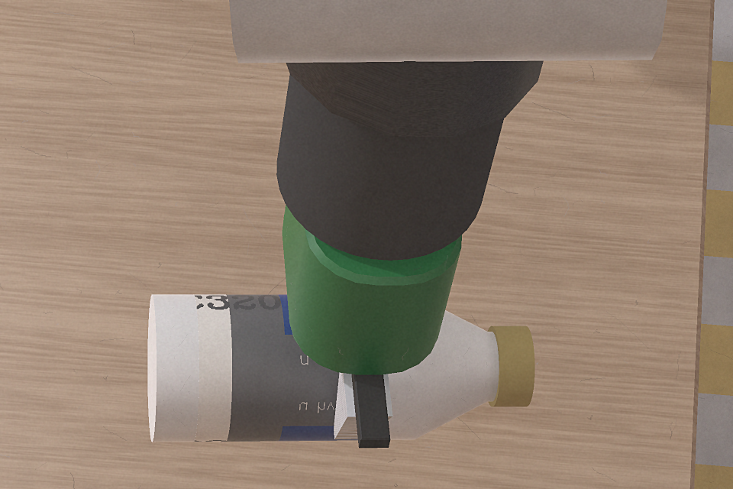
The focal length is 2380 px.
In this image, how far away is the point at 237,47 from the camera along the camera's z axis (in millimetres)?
658

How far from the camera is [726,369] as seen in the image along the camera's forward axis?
1.794 meters

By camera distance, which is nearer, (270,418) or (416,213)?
(416,213)

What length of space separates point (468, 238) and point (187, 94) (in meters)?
0.140

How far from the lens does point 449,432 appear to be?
3.255 ft

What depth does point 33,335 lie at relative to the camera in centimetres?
100.9

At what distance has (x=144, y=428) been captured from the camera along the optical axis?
994 millimetres

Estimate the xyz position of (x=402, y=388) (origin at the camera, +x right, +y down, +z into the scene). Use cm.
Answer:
(1.3, 5.1, 85.2)

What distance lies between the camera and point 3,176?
40.72 inches

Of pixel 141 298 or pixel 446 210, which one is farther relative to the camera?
pixel 141 298

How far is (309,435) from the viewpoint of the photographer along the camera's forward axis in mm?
861

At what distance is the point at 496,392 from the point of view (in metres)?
0.874

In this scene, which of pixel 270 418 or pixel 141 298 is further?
pixel 141 298

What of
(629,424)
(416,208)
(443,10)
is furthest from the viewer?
(629,424)

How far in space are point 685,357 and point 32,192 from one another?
11.37 inches

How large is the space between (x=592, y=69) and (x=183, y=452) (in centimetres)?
24.7

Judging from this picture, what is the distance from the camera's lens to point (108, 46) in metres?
1.056

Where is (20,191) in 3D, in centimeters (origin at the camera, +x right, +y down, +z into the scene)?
(-15.0, -2.3, 103.2)

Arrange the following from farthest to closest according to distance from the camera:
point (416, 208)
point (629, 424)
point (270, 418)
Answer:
point (629, 424)
point (270, 418)
point (416, 208)

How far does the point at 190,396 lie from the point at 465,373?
0.100m

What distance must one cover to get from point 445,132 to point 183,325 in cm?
17.8

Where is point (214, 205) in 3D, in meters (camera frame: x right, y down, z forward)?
(-0.066, -0.017, 1.028)

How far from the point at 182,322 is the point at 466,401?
0.356 ft
